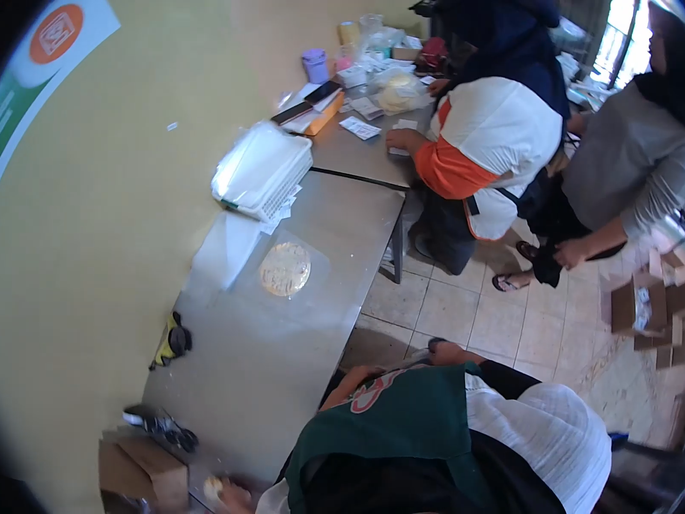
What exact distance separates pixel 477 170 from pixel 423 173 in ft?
0.455

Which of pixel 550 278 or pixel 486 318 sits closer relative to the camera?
pixel 550 278

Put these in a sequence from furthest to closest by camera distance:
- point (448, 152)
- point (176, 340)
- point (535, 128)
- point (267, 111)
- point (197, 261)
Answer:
point (267, 111) > point (197, 261) > point (176, 340) > point (448, 152) > point (535, 128)

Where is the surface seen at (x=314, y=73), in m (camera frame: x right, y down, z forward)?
(-0.134, -0.803, 0.944)

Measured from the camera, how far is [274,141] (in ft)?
2.677

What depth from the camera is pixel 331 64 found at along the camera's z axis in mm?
1051

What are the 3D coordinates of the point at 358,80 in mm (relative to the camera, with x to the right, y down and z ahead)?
(65, -849, 1052)

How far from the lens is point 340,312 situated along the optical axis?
63.6cm

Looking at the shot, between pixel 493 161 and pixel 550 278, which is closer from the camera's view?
pixel 493 161

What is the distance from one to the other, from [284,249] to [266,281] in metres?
0.104

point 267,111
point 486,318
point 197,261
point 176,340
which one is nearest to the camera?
point 176,340

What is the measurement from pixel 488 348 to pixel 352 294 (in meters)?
0.985

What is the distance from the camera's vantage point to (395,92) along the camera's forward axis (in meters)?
0.917

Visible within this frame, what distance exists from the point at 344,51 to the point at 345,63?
8.8 centimetres

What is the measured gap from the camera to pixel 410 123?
837 mm

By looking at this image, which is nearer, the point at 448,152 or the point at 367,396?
the point at 367,396

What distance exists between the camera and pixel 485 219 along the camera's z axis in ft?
2.270

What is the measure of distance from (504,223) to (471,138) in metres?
0.382

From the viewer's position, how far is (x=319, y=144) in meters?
0.936

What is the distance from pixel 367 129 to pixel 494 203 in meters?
0.525

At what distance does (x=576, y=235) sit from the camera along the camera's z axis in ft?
1.978

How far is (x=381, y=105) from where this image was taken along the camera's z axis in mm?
945

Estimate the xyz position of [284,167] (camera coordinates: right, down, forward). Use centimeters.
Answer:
(-17.4, -26.6, 74.2)
